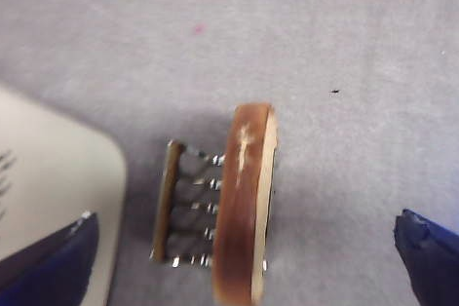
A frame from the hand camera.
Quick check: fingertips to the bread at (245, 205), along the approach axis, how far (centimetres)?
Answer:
6.0 centimetres
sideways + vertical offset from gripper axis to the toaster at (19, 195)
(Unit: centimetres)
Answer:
left by 12.2 centimetres; down by 4.0 centimetres
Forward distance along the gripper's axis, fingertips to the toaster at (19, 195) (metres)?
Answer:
0.095 metres
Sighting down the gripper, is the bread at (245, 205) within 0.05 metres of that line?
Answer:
yes
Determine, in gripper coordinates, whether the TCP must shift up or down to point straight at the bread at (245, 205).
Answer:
down
